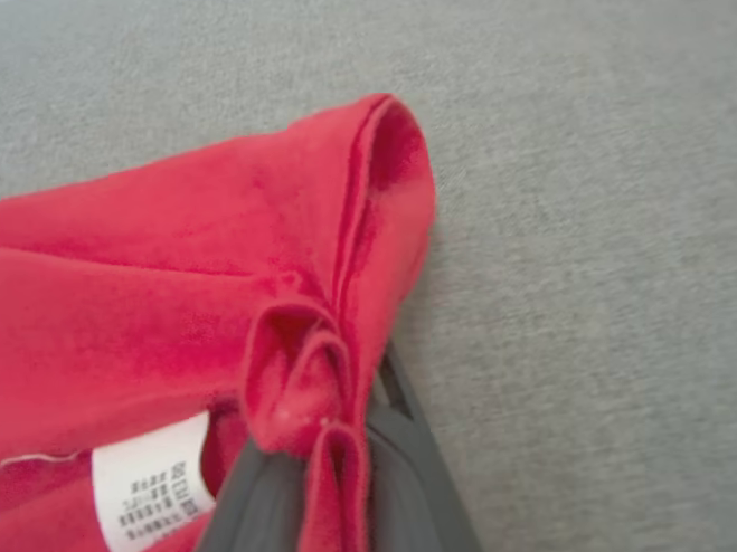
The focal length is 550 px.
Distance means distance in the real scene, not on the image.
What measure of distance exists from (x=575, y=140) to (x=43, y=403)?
147 mm

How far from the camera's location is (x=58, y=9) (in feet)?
0.912

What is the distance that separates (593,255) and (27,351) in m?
0.130

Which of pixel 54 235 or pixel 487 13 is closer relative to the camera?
pixel 54 235

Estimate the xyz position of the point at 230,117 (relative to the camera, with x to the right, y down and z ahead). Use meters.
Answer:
(-0.045, -0.051, 0.182)

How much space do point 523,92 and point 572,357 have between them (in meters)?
0.089

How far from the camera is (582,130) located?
154 millimetres

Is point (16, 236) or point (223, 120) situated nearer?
point (16, 236)

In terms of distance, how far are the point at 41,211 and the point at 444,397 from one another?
0.384 ft

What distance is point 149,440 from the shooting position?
0.107 metres

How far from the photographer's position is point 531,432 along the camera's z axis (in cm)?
10.7

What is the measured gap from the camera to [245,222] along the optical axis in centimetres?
13.2

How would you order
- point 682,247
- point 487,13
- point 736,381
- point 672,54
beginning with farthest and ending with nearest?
1. point 487,13
2. point 672,54
3. point 682,247
4. point 736,381

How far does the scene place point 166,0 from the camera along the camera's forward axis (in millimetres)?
256

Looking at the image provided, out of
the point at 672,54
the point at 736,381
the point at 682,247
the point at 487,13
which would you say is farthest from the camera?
the point at 487,13

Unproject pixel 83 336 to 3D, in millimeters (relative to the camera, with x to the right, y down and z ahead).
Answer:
(-63, 13, 118)

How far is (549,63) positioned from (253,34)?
0.111 m

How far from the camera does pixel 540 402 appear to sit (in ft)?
0.363

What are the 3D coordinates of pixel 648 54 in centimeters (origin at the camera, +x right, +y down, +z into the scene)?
(8.4, -6.7, 17.1)

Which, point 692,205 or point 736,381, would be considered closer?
point 736,381

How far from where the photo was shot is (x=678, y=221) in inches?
5.19

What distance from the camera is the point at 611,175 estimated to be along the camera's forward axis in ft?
0.471

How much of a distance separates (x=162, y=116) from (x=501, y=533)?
0.546 ft
